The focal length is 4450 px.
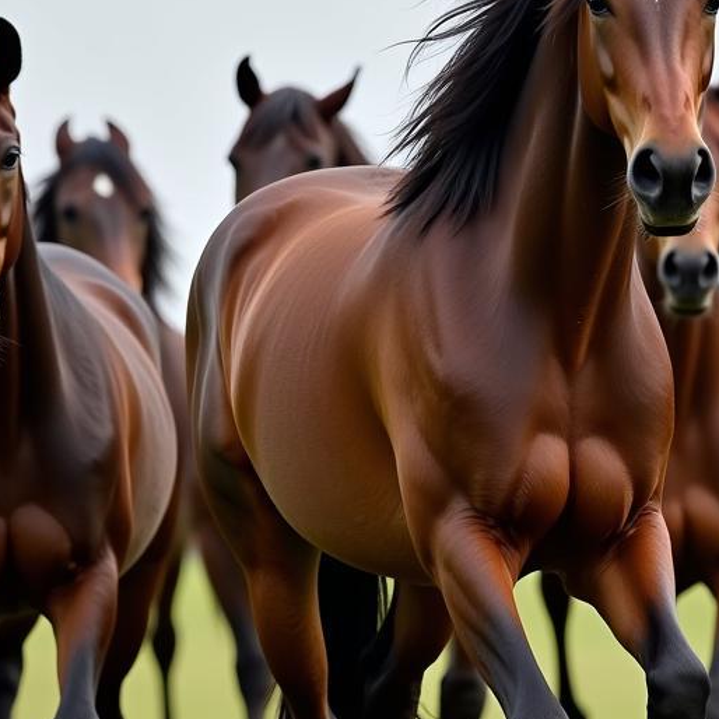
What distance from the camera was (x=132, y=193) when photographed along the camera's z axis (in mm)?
23698

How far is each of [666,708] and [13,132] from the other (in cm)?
434

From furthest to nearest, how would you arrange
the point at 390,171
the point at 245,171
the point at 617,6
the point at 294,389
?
the point at 245,171, the point at 390,171, the point at 294,389, the point at 617,6

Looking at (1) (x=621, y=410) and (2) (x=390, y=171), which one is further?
(2) (x=390, y=171)

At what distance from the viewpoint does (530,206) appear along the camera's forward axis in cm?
1228

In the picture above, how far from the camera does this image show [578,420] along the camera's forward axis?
11.9m

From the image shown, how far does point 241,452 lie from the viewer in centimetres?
1529

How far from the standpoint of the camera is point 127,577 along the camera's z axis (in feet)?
60.3

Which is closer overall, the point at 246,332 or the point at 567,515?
the point at 567,515

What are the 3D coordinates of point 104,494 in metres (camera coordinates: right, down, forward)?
(-0.91, 0.48, 15.96)

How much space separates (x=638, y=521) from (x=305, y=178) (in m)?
4.94

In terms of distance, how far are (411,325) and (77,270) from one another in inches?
295

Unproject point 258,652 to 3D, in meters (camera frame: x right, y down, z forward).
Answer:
(-0.62, 1.78, 27.10)

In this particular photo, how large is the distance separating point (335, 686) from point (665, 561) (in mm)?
4187

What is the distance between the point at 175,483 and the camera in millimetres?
18790

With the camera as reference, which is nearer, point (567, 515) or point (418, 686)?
point (567, 515)

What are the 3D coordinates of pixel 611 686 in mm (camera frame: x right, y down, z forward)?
(3069, 3971, 54021)

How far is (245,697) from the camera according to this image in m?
27.4

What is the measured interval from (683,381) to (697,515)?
65 cm

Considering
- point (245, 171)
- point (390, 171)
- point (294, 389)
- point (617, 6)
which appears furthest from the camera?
point (245, 171)

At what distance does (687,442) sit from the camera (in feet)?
63.3

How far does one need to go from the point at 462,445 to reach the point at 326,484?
1823mm

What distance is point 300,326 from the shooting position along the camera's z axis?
14142mm
